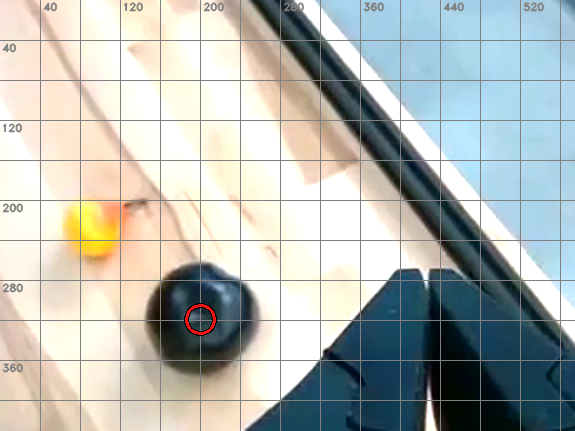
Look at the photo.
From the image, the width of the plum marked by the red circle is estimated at 54 mm.
